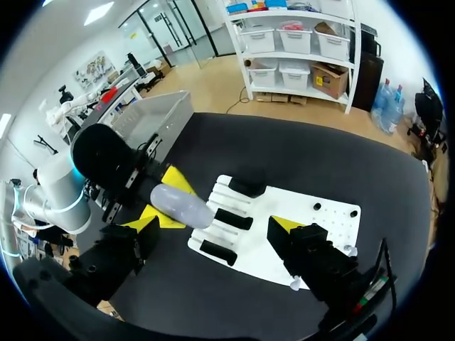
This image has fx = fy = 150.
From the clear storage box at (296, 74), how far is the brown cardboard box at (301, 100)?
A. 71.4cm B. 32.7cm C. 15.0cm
B. 32.7cm

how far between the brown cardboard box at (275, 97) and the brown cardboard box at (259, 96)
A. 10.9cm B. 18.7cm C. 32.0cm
B. 18.7cm

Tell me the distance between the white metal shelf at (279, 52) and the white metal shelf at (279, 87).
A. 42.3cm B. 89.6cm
A. 42.3cm

